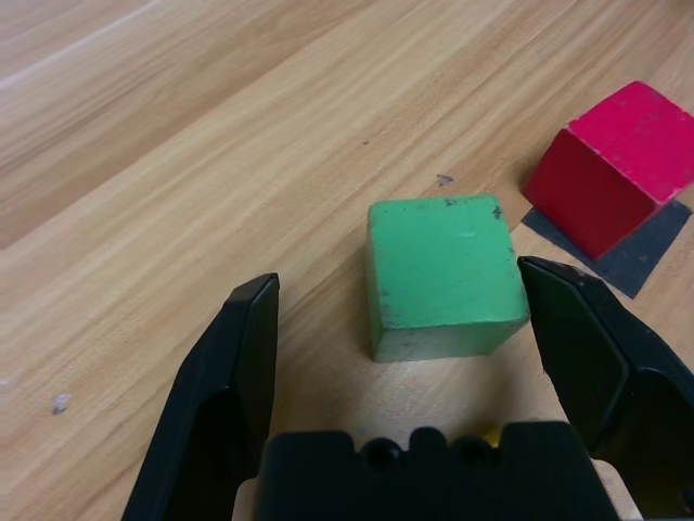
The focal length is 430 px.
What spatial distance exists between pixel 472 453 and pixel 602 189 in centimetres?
11.9

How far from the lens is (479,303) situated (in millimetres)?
114

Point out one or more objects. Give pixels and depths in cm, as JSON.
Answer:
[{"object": "small green cube", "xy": [444, 275], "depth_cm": 11.7}]

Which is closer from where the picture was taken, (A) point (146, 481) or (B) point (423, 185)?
(A) point (146, 481)

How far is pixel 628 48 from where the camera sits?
0.722 ft

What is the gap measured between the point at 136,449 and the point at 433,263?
0.106 metres

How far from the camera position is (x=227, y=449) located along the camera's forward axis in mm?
84

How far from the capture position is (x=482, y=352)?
0.462 ft

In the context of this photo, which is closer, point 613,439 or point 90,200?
point 613,439

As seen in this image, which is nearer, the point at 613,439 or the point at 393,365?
the point at 613,439

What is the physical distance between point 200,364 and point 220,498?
2.5 centimetres

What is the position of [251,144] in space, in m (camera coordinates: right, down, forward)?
(-0.041, -0.050, 0.182)

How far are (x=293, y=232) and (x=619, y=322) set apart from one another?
0.112 metres

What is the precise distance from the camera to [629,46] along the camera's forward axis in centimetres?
22.1

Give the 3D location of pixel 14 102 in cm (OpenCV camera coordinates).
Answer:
(-14.5, -7.0, 18.5)

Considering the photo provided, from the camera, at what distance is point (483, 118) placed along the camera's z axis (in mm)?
194

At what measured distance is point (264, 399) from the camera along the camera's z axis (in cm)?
9.9

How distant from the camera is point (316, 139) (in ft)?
0.606
